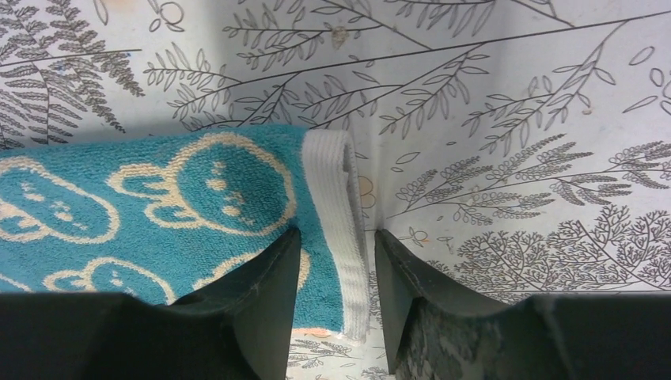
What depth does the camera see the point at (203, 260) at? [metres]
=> 0.159m
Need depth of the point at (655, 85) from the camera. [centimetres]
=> 10.6cm
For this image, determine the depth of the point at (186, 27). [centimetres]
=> 10.7cm
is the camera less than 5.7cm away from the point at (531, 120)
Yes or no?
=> no
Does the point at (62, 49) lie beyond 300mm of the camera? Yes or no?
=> no
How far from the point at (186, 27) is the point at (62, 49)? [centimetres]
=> 4.6cm
